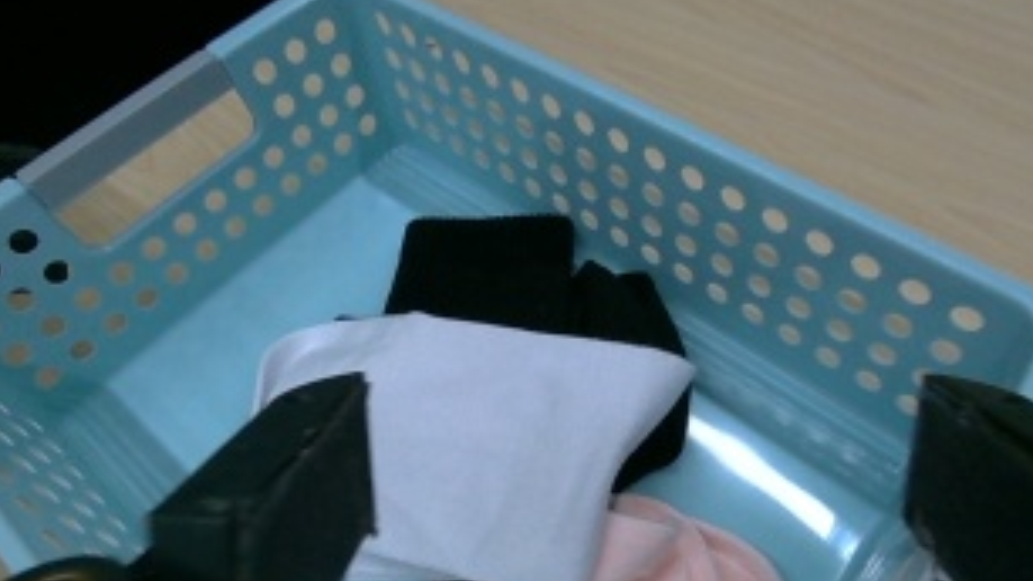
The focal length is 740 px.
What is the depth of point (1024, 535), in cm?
7.2
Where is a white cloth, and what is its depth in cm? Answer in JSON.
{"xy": [511, 413], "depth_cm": 22.7}
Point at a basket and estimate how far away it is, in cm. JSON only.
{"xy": [75, 319], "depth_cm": 27.2}
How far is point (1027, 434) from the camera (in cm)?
7.5
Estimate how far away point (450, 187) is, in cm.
32.8
